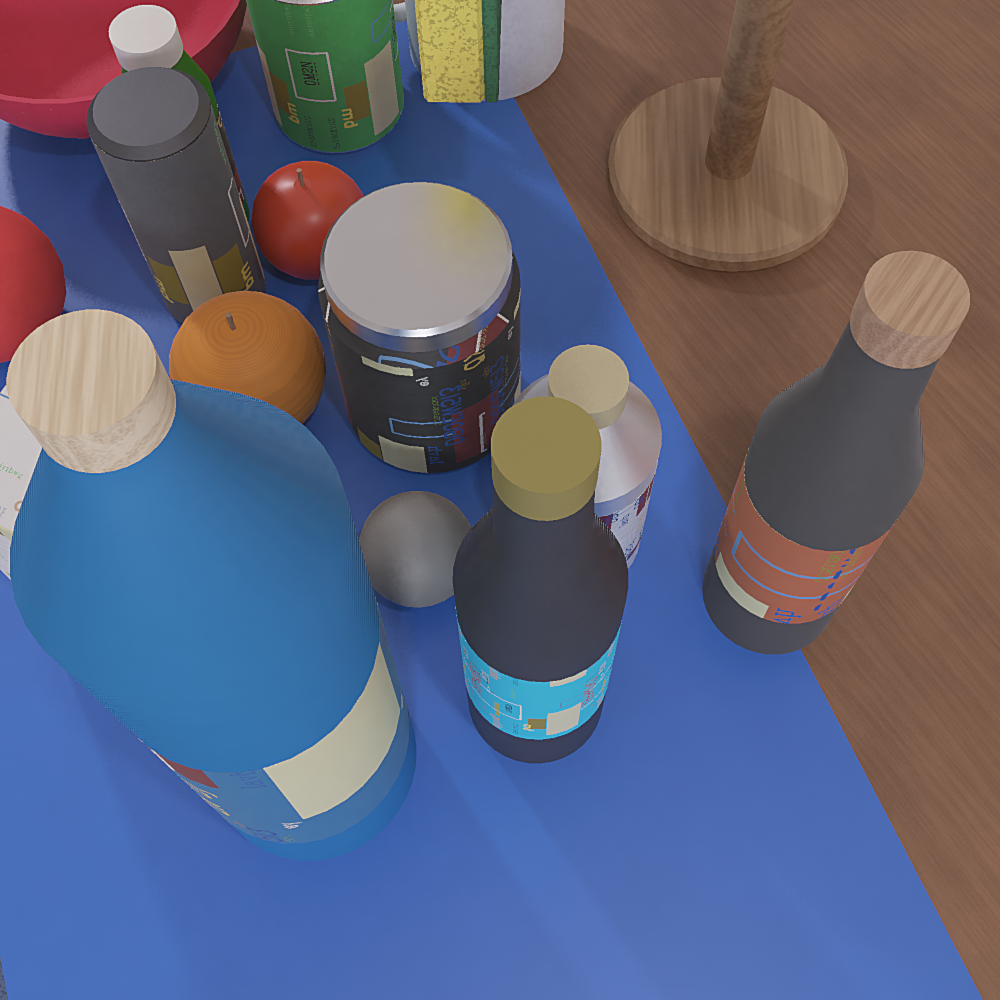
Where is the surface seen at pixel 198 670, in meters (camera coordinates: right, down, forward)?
(-0.073, 0.041, 0.289)

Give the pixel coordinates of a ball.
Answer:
(413, 547)

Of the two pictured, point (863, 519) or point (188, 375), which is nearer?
point (863, 519)

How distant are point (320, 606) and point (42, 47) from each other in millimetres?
544

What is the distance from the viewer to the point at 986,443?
585 millimetres

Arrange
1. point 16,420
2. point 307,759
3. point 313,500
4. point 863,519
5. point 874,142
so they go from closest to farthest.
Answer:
point 313,500
point 307,759
point 863,519
point 16,420
point 874,142

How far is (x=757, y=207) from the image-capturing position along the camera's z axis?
634 millimetres

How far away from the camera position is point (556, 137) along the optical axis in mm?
676

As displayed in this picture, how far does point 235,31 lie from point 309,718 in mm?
438

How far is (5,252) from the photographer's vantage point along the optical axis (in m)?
0.562

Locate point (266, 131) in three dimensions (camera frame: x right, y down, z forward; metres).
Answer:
(-0.132, -0.209, 0.680)

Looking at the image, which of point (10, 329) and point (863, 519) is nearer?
point (863, 519)

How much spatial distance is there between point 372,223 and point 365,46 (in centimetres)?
16.0

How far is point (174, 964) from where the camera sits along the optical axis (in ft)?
1.589

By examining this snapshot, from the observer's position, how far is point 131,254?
643 millimetres

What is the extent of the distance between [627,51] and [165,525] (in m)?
0.536

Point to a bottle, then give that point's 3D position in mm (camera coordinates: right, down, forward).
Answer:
[207,588], at (-68, 21, 278)

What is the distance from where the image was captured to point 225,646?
28.8 centimetres

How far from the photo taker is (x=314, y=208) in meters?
0.588
